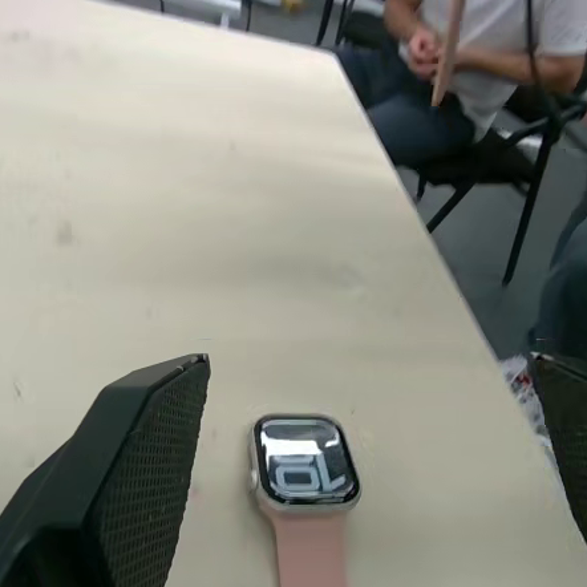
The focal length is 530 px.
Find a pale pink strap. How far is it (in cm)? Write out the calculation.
Pixel: (310, 541)
Opposite edges: (279, 577), (344, 572)
Size in the image = √((344 − 279)² + (577 − 572)²) = 65 px
Real size ≈ 2.1 cm
Depth = focal length × real size / size in the image = 530 × 2.1 / 65 = 17.1 cm
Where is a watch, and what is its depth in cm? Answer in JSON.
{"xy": [303, 478], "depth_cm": 18.3}
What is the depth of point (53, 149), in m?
0.33
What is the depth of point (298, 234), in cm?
31.5
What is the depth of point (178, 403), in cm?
8.7
